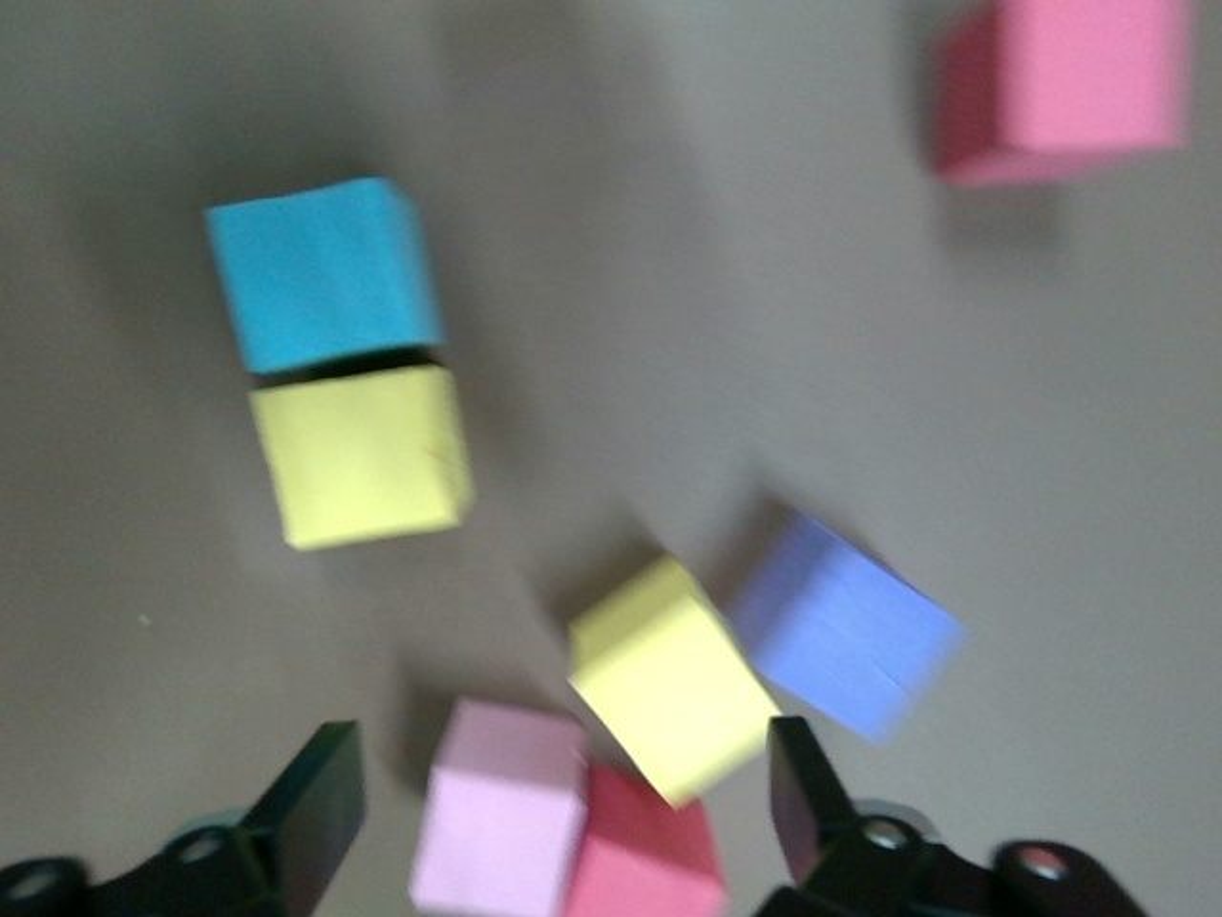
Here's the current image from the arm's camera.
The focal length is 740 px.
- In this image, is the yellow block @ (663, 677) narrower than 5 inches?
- Yes.
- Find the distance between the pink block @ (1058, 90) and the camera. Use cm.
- About 26.8 centimeters.
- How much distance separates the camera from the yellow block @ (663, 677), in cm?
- Depth: 29.3 centimeters.
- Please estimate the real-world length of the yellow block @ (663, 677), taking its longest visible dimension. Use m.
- Approximately 0.090 meters.
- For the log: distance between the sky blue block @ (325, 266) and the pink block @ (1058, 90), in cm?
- Somewhere around 27.5 centimeters.
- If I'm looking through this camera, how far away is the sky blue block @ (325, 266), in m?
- Roughly 0.264 meters.
